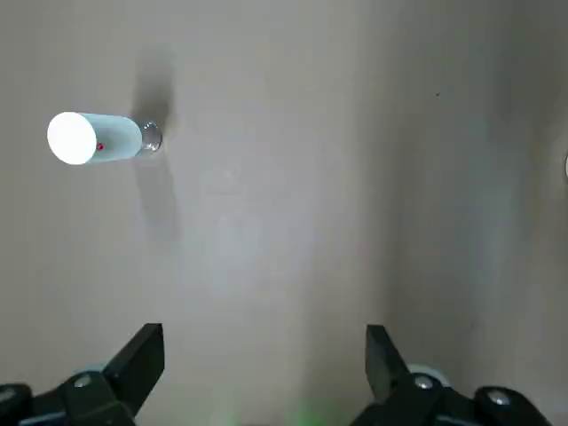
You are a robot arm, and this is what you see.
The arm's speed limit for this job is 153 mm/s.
What's the 3D distance the spot at (387, 357) to the spot at (343, 196)? Answer in inches.

18.1 inches.

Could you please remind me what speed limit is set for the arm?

153 mm/s

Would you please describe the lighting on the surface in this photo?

Dim and uneven, with soft shadows

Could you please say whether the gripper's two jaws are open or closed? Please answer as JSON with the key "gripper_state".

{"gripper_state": "open"}

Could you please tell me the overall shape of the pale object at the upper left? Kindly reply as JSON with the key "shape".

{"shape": "cylindrical"}

